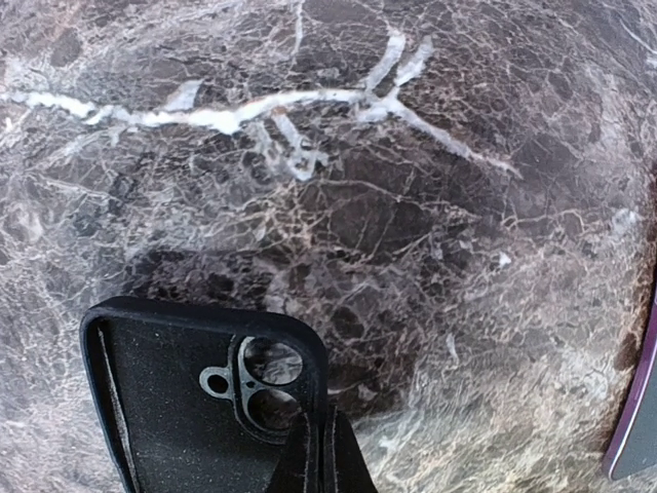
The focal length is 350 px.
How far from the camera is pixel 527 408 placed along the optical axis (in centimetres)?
10.4

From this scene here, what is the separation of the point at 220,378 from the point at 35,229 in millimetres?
90

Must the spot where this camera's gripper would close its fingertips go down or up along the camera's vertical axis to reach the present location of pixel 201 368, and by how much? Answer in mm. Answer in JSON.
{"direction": "up", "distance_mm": 18}

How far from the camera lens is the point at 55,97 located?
0.10 m

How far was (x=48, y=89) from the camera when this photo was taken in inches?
3.72

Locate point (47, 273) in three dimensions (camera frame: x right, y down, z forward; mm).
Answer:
(-101, 10, 104)

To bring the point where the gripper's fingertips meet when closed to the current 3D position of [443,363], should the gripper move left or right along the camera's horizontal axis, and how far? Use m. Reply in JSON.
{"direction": "right", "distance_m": 0.039}

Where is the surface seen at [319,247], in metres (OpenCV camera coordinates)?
(0.000, 0.000, 0.099)

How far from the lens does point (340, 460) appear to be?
0.07 meters

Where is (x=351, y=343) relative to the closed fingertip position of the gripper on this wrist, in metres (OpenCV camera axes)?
(0.009, -0.023, 0.009)

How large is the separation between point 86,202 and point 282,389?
0.09m

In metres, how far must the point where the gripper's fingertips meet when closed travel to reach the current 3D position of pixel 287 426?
0.01

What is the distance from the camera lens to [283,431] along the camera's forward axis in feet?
0.31

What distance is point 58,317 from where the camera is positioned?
106mm

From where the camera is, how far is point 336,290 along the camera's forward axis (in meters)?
0.10

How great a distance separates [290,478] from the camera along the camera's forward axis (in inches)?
2.42

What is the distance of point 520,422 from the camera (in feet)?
0.34

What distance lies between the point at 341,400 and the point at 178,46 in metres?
0.12

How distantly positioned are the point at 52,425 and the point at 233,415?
0.10m

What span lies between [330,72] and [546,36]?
77mm

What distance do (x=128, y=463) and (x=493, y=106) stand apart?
17.5cm

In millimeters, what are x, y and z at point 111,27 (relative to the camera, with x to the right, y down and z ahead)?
(-72, -77, 91)
